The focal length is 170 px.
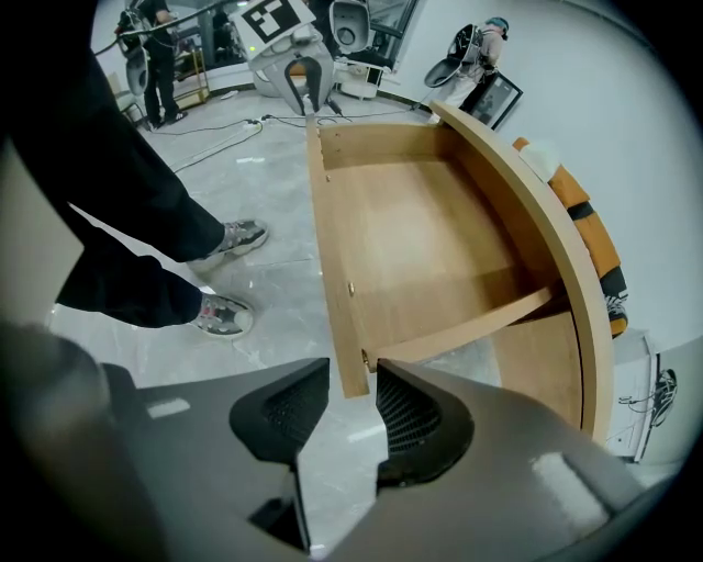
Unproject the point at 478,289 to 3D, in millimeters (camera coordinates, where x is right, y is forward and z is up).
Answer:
(161, 186, -13)

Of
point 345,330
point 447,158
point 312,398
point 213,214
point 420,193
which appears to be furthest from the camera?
point 213,214

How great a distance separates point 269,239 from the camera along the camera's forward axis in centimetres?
51.9

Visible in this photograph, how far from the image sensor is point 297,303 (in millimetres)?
465

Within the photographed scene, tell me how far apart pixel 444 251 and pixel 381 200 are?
0.371ft

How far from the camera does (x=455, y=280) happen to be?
189mm

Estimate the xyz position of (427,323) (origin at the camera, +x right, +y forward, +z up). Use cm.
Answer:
(8.1, 17.1, -4.9)

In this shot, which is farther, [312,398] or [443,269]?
[443,269]

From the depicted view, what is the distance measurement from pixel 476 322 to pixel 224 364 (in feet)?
1.835

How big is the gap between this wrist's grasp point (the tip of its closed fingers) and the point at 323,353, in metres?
0.365

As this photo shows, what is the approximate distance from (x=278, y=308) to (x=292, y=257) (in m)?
0.170

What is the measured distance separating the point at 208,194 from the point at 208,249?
1.338 ft

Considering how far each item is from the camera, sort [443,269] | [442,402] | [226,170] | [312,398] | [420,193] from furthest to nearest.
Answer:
[226,170] > [420,193] > [443,269] > [312,398] > [442,402]

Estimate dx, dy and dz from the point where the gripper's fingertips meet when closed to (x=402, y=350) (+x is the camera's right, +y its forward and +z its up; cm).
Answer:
(4.4, 1.1, -0.1)

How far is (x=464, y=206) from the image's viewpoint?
0.234m

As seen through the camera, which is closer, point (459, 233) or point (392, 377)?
point (392, 377)

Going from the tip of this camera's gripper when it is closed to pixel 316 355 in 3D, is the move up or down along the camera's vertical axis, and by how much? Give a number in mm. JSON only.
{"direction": "down", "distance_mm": 155}

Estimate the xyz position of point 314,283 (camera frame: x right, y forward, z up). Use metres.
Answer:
(-0.120, 0.496, -0.014)

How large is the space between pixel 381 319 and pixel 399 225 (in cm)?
12.5

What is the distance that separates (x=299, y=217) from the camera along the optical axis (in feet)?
1.870

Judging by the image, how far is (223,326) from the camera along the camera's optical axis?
350 mm

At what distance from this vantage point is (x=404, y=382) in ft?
0.243

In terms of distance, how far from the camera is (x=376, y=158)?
0.259 metres

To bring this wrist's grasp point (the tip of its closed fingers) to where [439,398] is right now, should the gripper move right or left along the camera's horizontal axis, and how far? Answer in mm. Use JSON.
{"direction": "right", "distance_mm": 43}

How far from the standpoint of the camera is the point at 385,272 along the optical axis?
188 millimetres

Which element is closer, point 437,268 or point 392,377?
point 392,377
